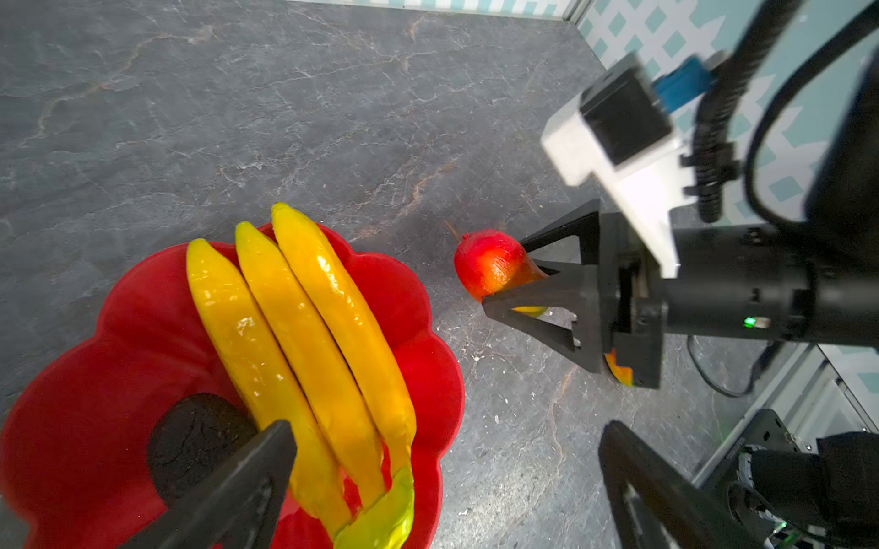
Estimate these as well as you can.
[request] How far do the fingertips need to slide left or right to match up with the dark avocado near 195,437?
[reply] left by 147 mm
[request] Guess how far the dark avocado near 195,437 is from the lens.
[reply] 183 mm
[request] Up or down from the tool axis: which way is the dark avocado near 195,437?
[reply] down
